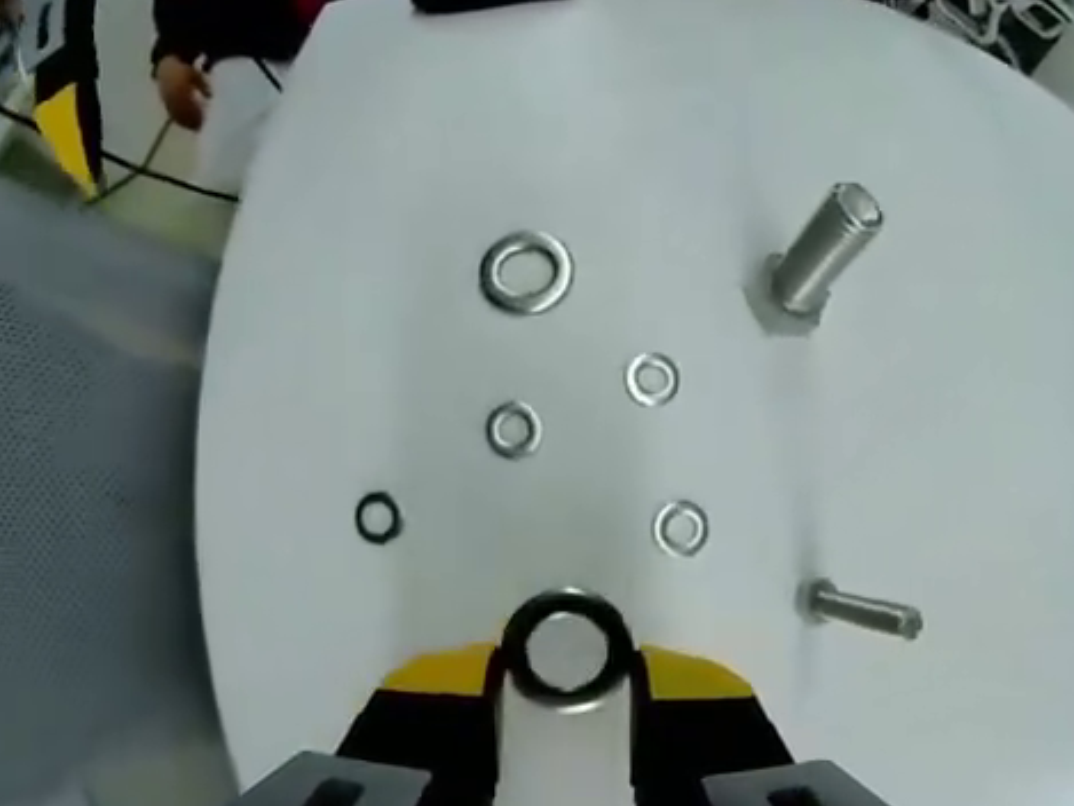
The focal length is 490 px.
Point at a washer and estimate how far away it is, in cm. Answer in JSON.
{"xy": [514, 246], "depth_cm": 18.1}
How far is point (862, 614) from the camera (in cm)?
11.3
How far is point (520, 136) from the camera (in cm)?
19.3
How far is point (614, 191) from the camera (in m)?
0.184
